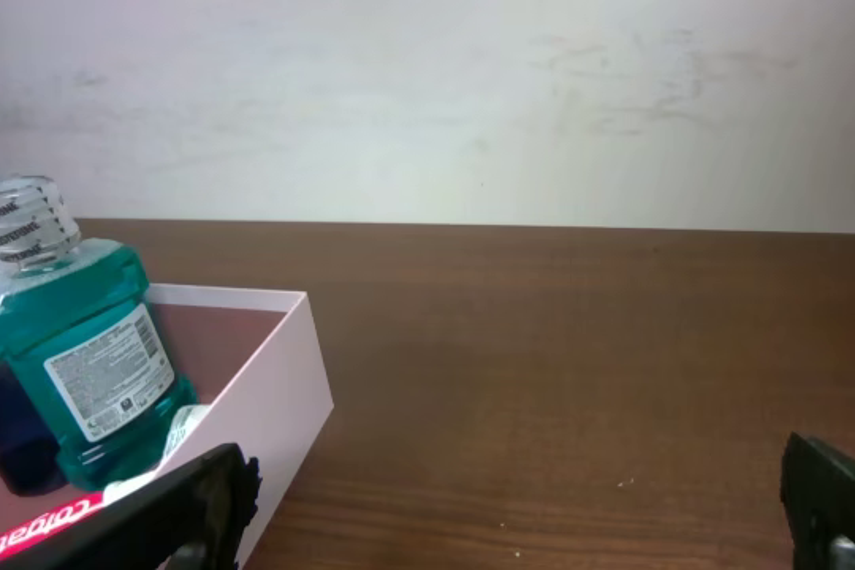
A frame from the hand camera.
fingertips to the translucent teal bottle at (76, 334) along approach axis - 6.0 inches.
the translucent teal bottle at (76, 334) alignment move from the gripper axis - Left by 8.5 inches; down by 2.4 inches.
